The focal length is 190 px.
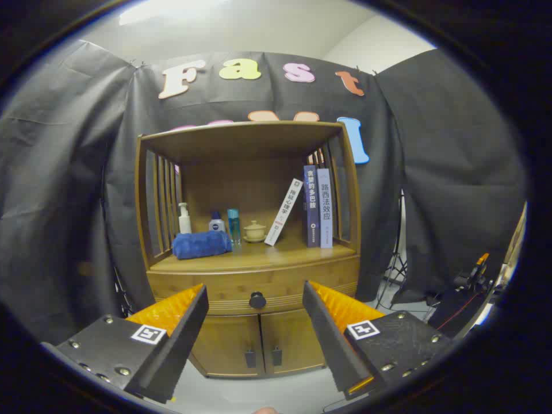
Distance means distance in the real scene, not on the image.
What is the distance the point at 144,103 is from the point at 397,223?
5.646ft

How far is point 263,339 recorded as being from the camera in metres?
0.401

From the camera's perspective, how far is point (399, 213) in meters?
1.040

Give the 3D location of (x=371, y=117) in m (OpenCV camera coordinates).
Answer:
(0.642, -0.674, 0.981)

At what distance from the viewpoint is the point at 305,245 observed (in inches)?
23.13

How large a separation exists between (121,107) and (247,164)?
2.703 feet

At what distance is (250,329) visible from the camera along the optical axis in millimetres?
394

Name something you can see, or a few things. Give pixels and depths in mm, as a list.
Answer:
- white pump bottle [184, 219]: 634 mm
- folded blue towel [201, 244]: 492 mm
- round dark knob [257, 300]: 361 mm
- small lidded pot [255, 231]: 669 mm
- countertop [286, 253]: 510 mm

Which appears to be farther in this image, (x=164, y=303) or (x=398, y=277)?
(x=398, y=277)

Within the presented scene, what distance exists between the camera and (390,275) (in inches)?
44.35

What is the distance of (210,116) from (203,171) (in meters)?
0.341

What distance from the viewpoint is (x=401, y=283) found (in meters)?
1.119

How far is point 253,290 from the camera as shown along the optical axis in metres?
0.395

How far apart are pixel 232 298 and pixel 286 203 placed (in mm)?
366

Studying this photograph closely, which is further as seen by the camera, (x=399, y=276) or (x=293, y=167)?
(x=399, y=276)

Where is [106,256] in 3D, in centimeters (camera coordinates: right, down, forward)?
(-73.3, 24.0, 54.0)

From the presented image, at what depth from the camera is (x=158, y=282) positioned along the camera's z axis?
14.03 inches

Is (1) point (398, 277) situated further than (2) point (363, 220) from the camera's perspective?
Yes
